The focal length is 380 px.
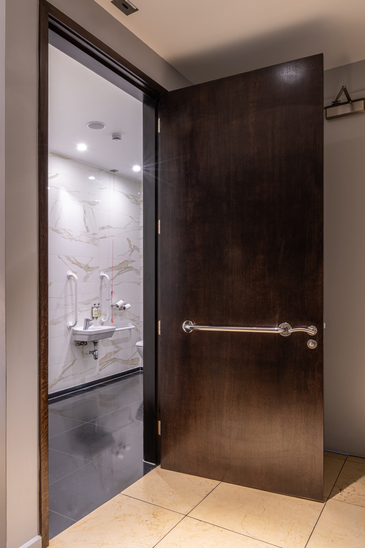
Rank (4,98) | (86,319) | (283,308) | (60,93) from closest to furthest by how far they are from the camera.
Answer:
(4,98)
(283,308)
(60,93)
(86,319)

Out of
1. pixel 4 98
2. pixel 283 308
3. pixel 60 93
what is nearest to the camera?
pixel 4 98

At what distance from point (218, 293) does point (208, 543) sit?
3.99 feet

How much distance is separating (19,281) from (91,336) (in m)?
2.89

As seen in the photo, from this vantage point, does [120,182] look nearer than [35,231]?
No

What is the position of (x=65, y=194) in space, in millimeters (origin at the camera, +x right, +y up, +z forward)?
(-1350, 916, 4401)

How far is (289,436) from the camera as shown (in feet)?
6.85

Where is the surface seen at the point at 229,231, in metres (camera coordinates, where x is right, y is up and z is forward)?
(0.28, 0.25, 2.24)

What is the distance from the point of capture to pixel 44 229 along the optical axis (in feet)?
5.53

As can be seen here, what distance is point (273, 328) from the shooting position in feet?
6.92

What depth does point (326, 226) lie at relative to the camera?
2647 mm

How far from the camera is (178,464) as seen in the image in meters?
2.37

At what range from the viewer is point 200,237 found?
2.31 metres

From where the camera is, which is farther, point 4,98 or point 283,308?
point 283,308

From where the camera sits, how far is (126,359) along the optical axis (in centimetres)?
534

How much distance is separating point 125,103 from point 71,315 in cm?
244

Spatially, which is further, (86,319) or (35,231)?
(86,319)

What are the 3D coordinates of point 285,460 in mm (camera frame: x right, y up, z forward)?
(562, -1015, 2095)

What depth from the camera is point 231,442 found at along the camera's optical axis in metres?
2.22

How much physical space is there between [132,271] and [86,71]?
311cm

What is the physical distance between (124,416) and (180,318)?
159 centimetres

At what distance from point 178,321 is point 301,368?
76 cm

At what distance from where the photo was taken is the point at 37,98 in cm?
166
